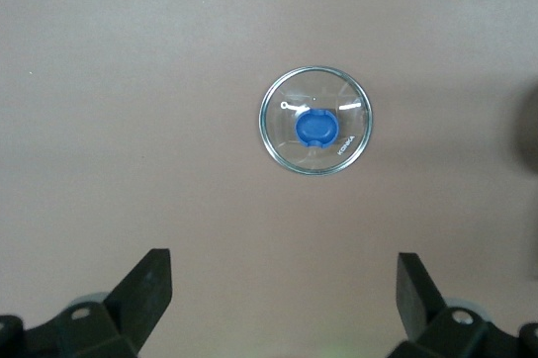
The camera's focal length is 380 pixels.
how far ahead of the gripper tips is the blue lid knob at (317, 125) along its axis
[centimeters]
Something like 36.6 centimeters.
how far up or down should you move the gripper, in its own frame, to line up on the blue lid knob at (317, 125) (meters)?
You'd move 0.037 meters up.
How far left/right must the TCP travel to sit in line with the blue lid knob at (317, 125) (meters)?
Close to 0.022 meters right.
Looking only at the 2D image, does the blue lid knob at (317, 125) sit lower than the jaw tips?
No.
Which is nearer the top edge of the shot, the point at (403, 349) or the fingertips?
The fingertips are nearer the top of the shot than the point at (403, 349).
